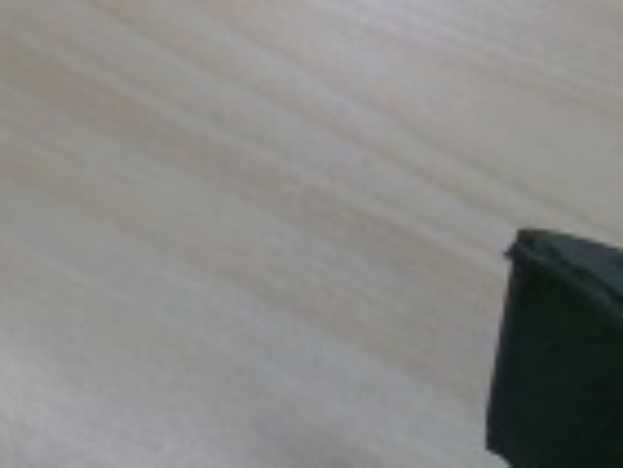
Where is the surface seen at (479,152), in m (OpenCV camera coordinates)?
(0.025, -0.013, 0.165)

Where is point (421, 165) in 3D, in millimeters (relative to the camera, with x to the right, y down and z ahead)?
(16, -11, 161)

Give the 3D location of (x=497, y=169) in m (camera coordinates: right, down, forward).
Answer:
(0.028, -0.010, 0.164)

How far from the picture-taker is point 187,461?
0.417ft

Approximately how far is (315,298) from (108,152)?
1.53 inches

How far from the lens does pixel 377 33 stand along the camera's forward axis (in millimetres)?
173

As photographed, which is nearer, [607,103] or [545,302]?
[545,302]

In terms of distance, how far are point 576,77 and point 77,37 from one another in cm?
8.5

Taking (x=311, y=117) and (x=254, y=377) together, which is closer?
(x=254, y=377)

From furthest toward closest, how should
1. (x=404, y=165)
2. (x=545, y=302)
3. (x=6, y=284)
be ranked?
(x=404, y=165) > (x=6, y=284) > (x=545, y=302)

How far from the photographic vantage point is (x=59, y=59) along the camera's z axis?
0.509 ft

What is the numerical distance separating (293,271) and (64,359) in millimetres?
37

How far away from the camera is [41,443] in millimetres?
123

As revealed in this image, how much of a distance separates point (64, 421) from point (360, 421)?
0.040 m

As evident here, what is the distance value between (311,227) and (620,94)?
0.202ft

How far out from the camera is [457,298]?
0.150 metres

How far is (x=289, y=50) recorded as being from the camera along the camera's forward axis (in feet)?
0.548

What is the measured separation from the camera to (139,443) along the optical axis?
12.7 centimetres

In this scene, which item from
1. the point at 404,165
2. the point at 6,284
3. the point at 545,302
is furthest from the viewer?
the point at 404,165

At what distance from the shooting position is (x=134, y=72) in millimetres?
157

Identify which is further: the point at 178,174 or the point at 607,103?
the point at 607,103

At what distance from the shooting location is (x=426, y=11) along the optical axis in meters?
0.179
